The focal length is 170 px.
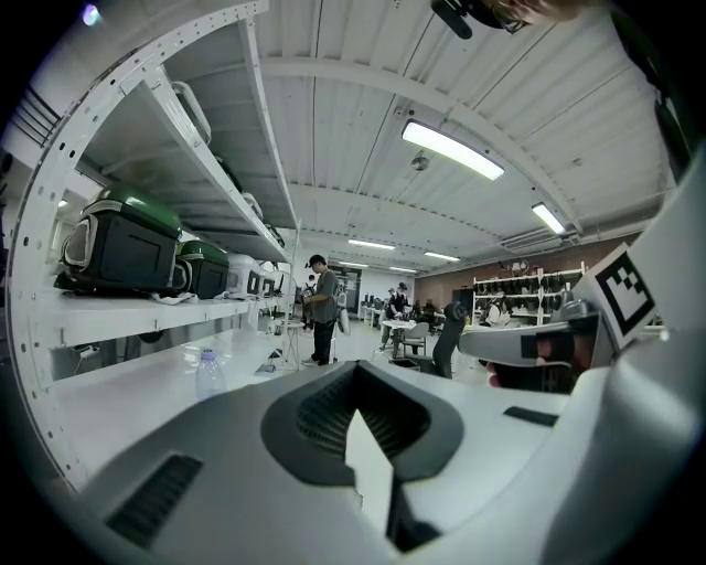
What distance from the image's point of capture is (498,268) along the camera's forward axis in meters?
3.66

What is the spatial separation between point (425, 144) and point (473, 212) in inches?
85.22

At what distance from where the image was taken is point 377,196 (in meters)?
2.66

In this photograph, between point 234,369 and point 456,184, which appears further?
point 456,184

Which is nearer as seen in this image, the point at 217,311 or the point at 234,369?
the point at 217,311

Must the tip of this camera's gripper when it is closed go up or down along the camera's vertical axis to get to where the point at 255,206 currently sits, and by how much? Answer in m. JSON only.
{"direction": "up", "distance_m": 0.528}

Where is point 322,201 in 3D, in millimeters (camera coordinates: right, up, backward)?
(-527, 1386, -2661)

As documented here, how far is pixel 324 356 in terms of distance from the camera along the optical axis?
2.17 meters

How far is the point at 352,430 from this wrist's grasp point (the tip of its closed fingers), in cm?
40.2

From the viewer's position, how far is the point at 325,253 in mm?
4703

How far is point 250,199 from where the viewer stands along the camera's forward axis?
2.770ft

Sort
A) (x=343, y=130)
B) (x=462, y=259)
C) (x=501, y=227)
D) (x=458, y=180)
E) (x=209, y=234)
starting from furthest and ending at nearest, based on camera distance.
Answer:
(x=462, y=259) > (x=501, y=227) > (x=458, y=180) > (x=343, y=130) > (x=209, y=234)

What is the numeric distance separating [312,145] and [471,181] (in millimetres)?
2181

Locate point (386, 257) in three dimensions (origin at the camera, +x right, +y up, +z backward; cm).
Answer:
(92.9, 69.2, -459.0)

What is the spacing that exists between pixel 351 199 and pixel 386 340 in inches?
115.54

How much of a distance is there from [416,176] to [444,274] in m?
3.40

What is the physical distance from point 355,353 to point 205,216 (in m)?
2.98

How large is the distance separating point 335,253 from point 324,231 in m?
0.71

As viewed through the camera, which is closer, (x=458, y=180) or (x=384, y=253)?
(x=458, y=180)

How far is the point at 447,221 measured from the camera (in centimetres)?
301.1

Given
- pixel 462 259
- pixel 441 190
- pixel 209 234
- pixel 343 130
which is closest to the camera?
pixel 209 234

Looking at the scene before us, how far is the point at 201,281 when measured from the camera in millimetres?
524

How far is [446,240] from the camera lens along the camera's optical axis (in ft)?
12.86

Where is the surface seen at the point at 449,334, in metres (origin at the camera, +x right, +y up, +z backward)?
(0.902, -0.496, -1.403)

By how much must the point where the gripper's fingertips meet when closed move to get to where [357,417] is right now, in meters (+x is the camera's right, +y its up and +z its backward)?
(0.005, -0.332, -0.288)

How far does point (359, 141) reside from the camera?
1567 millimetres

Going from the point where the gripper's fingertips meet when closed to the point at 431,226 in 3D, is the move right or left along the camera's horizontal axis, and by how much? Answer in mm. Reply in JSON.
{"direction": "right", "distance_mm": 1712}
